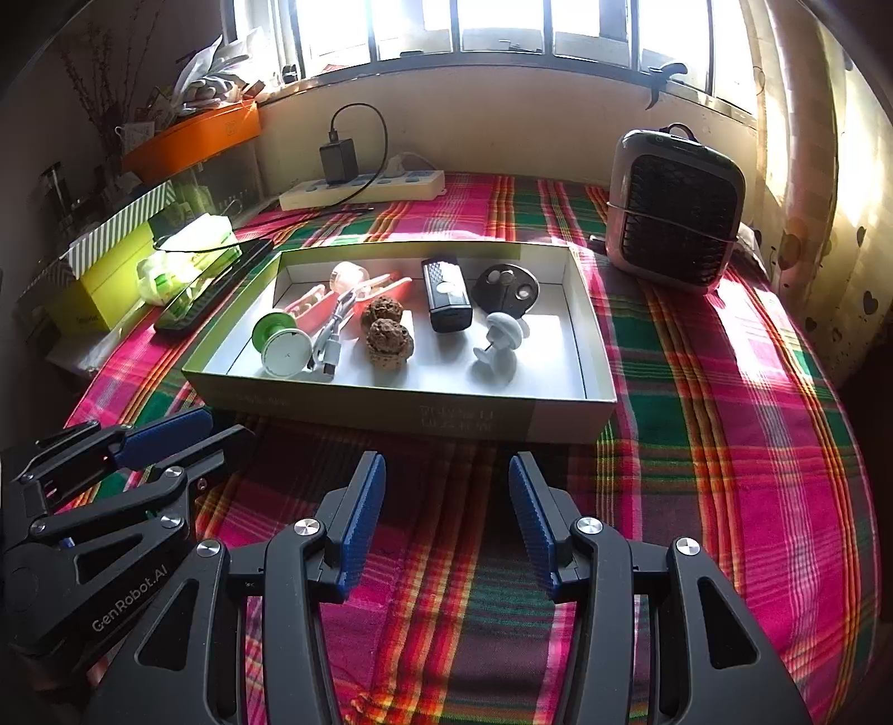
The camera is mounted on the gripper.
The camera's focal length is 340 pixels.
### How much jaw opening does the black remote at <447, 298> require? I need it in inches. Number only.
1.0

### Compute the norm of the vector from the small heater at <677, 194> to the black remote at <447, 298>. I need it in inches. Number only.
7.9

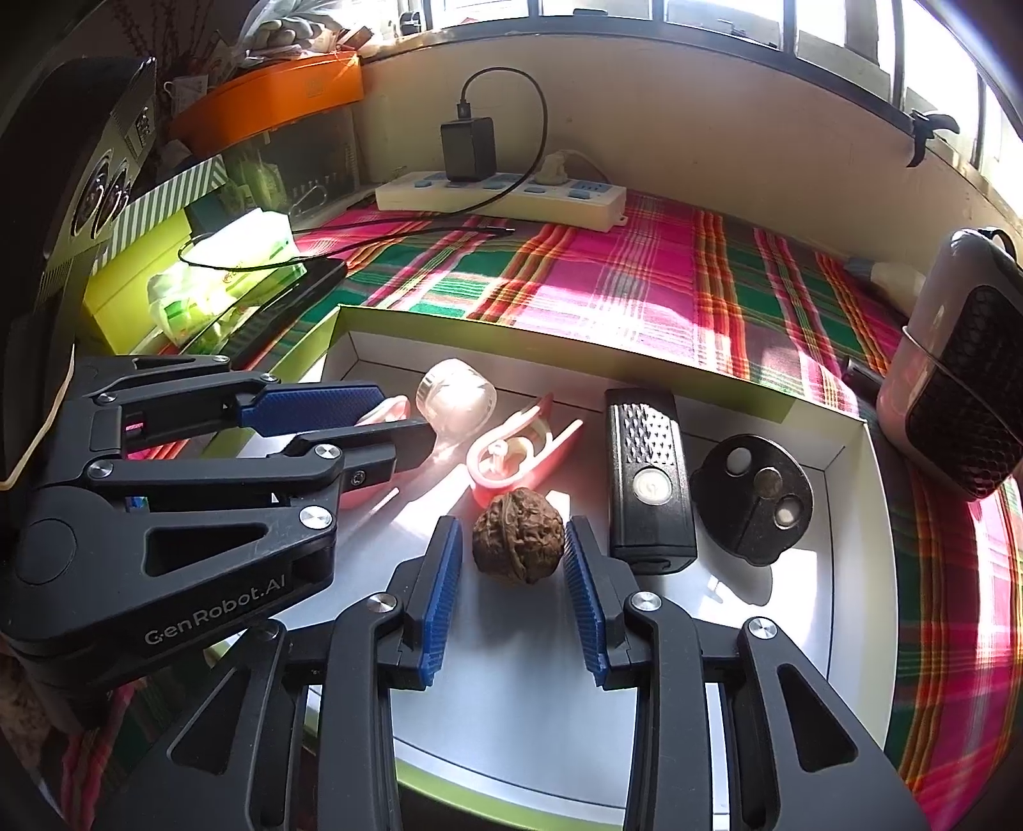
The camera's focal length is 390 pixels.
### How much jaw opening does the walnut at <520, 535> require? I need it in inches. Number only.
1.1

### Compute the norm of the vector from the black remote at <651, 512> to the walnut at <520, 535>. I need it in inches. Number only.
1.6

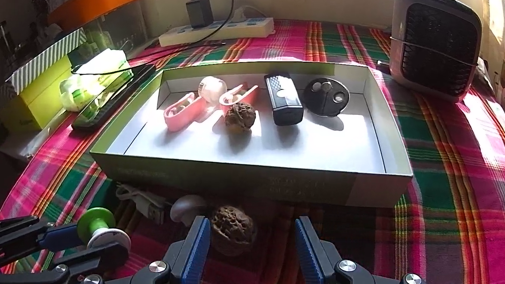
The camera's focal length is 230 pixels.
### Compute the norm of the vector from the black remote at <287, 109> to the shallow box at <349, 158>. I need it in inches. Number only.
2.6

